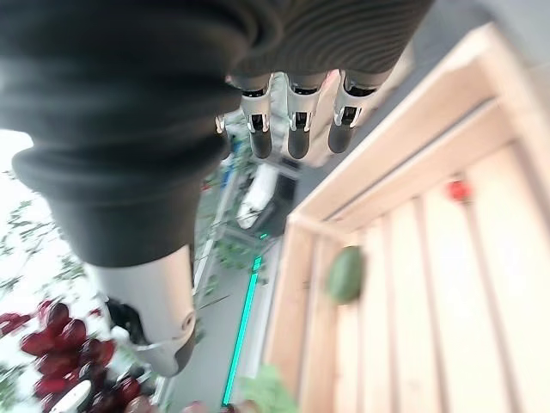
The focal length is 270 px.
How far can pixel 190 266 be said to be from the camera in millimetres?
94

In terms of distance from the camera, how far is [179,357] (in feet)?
0.376

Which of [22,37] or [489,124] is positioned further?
[489,124]

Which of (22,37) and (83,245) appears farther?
(83,245)

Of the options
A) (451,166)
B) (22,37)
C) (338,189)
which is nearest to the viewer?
(22,37)

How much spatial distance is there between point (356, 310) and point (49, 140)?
0.477 meters

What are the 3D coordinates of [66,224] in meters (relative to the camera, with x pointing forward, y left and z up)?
(0.070, 0.050, -0.001)

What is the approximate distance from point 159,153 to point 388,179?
400 mm

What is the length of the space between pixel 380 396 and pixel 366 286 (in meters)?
0.153

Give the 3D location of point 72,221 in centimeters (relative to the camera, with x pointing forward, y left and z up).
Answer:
(6.8, 4.7, 0.0)

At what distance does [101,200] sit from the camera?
63 millimetres

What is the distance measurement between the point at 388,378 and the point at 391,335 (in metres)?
0.051

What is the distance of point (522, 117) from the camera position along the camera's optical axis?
176 millimetres

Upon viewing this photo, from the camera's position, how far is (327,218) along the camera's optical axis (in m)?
0.524

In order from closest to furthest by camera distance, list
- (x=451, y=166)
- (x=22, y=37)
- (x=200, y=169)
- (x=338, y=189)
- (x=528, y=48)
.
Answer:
(x=22, y=37) → (x=200, y=169) → (x=528, y=48) → (x=451, y=166) → (x=338, y=189)

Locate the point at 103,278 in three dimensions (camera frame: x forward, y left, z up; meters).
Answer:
(0.084, 0.049, -0.018)

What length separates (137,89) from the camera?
0.046m

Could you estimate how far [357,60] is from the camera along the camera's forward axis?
81 mm

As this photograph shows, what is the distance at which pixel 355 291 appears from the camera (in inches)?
17.74

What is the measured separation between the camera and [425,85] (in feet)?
0.912

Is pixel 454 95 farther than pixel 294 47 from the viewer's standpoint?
Yes

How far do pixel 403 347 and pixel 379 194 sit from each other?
0.217 metres

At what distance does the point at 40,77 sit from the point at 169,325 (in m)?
0.086
